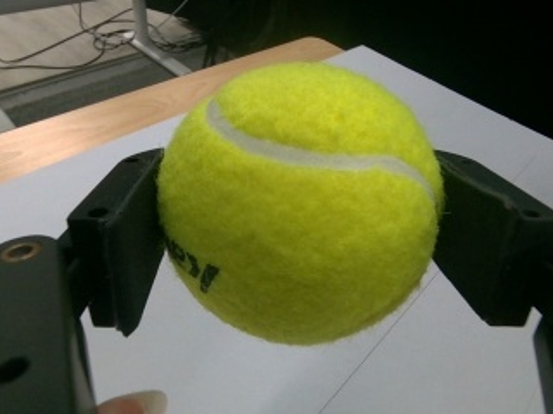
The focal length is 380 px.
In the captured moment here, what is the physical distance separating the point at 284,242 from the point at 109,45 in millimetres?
2252

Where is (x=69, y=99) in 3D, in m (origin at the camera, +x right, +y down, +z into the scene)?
(-0.888, -0.464, 1.589)

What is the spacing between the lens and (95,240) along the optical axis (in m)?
0.074

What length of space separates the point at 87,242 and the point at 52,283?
0.042ft

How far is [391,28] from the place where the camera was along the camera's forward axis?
115.9 centimetres

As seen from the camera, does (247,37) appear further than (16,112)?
Yes

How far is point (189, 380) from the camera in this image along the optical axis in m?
0.226

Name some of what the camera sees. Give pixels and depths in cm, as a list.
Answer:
- tennis ball (298, 202): 7.3 cm

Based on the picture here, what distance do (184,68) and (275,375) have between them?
1.850 meters

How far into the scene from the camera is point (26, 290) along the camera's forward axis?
0.062 metres

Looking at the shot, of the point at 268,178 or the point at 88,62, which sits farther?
the point at 88,62

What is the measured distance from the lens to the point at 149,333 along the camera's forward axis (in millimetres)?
242

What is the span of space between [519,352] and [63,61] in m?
2.124

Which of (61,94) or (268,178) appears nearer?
(268,178)

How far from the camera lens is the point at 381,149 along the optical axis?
0.077 m

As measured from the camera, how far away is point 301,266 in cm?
7.4

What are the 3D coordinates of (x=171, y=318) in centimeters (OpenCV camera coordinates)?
(-7.1, 7.5, 25.2)

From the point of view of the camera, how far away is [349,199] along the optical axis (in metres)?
0.073
